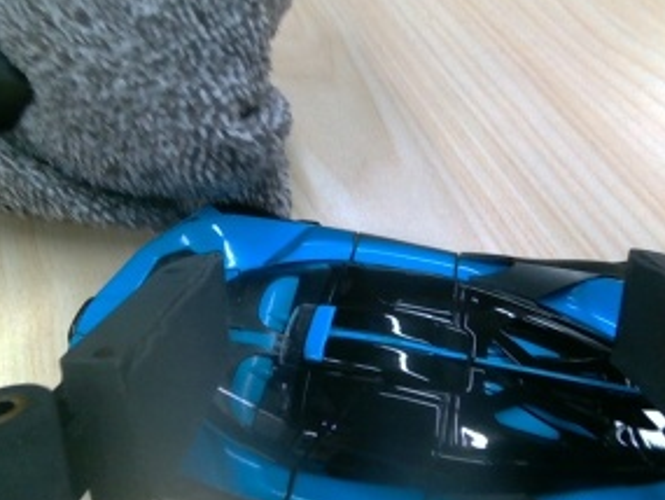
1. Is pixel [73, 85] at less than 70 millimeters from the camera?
no
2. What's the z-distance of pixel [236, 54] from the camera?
approximately 110 millimeters
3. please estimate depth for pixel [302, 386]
approximately 89 millimeters
